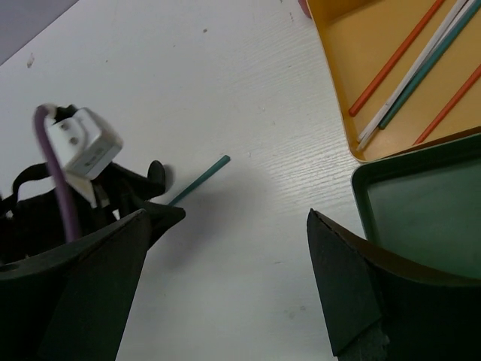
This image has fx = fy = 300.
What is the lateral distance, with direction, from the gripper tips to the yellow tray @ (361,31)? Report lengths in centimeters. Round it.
right 13 cm
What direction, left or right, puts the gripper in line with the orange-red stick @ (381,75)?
right
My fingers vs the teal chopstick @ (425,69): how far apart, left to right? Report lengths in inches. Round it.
right 7 in
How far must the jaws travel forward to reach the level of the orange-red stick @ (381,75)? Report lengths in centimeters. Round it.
approx. 19 cm
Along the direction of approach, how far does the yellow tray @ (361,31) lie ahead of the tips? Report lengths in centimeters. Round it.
approx. 24 cm
